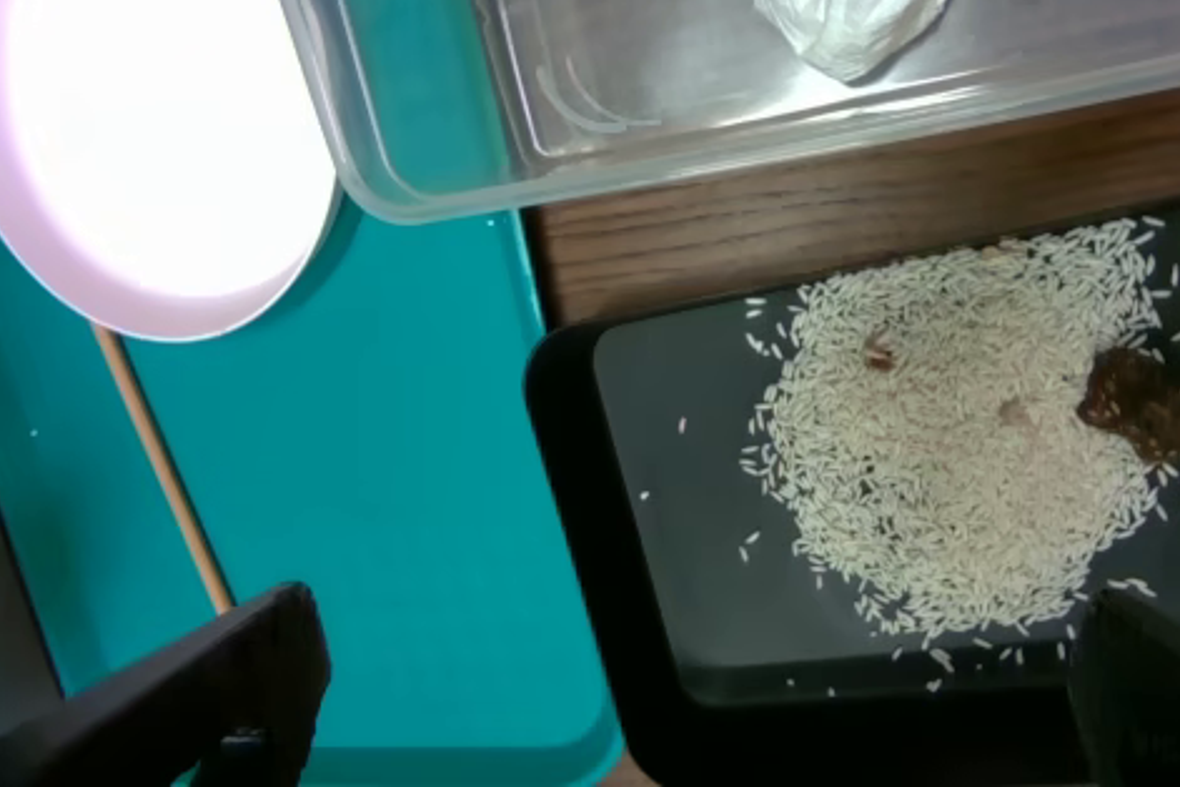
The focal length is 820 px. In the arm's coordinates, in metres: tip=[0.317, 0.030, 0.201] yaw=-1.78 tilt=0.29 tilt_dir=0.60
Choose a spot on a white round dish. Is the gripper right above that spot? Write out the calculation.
White round dish: at (141, 146)
Going straight down, the gripper lands at: (818, 302)
Offset right in the image ≈ -0.286 m
Offset up in the image ≈ 0.054 m
Image right, in the arm's axes = (cos(yaw), sin(yaw)) = (cos(-1.78), sin(-1.78)) = (-0.208, -0.978)
Image up, in the arm's axes = (-sin(yaw), cos(yaw)) = (0.978, -0.208)
Move = offset right · image right + offset up · image up = -0.286 · (-0.208, -0.978) + 0.054 · (0.978, -0.208) = (0.112, 0.268) m
New position = tip + move = (0.317, 0.030) + (0.112, 0.268) = (0.429, 0.298) m
Length of the move = √(0.112² + 0.268²) = 0.290 m
Lined up (within 0.02 m)? 0.290 ≥ 0.02, so no
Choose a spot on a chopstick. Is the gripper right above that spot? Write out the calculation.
Chopstick: at (113, 352)
Going straight down, the gripper lands at: (818, 302)
Offset right in the image ≈ -0.319 m
Offset up in the image ≈ -0.039 m
Image right, in the arm's axes = (cos(yaw), sin(yaw)) = (cos(-1.78), sin(-1.78)) = (-0.208, -0.978)
Image up, in the arm's axes = (-sin(yaw), cos(yaw)) = (0.978, -0.208)
Move = offset right · image right + offset up · image up = -0.319 · (-0.208, -0.978) + (-0.039) · (0.978, -0.208) = (0.028, 0.320) m
New position = tip + move = (0.317, 0.030) + (0.028, 0.320) = (0.345, 0.350) m
Length of the move = √(0.028² + 0.320²) = 0.321 m
Lined up (within 0.02 m)? 0.321 ≥ 0.02, so no
